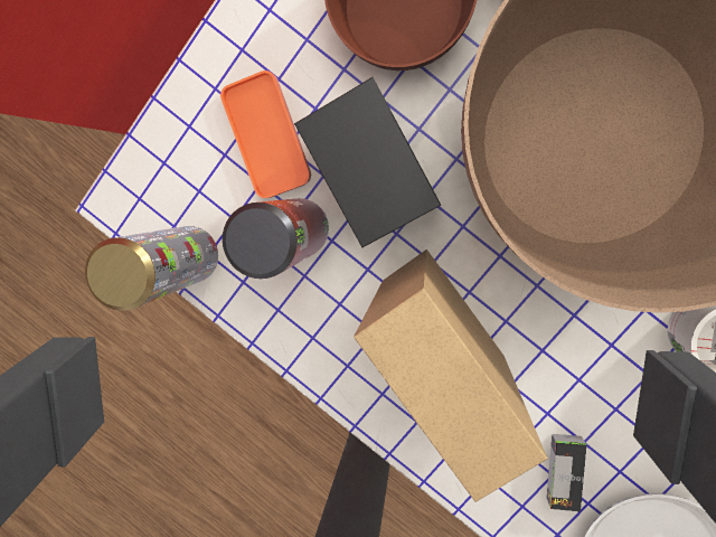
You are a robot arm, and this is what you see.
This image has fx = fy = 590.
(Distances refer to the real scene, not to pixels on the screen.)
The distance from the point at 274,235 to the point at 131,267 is 11 cm.
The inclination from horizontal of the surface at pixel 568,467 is 0°.
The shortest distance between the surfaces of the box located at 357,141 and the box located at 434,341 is 3 cm.
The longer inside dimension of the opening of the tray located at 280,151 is 10 cm.
